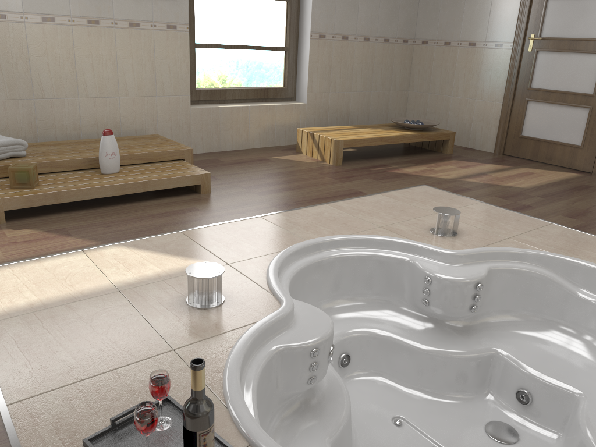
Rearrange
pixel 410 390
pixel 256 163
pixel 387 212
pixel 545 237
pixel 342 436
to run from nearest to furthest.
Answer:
pixel 342 436, pixel 410 390, pixel 545 237, pixel 387 212, pixel 256 163

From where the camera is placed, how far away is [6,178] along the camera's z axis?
118 inches

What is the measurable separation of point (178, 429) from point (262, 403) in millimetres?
480

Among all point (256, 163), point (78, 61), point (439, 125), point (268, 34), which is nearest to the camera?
point (78, 61)

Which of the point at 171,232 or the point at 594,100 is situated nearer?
the point at 171,232

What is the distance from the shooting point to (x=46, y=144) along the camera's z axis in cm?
357

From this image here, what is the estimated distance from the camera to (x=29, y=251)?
2385mm

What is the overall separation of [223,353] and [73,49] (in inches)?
116

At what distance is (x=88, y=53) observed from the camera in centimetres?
377

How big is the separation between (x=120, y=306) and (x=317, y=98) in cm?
371

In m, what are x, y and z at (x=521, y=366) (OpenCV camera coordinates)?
(1.04, 0.67, 2.42)

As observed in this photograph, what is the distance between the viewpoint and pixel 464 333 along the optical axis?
2.61 m

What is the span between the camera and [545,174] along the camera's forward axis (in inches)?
175

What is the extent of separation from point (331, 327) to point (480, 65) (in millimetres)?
4179

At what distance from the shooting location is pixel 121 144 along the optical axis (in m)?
3.70

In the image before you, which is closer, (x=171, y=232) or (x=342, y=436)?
(x=342, y=436)

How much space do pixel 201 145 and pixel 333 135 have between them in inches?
45.9

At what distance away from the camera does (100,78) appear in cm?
388

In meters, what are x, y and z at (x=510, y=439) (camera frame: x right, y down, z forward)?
(0.94, 0.95, 2.28)

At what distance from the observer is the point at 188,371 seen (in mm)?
1592

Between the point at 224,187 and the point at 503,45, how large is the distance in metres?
3.24

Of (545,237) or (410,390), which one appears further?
(545,237)

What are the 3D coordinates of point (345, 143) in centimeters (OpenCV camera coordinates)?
(40, -67, 435)
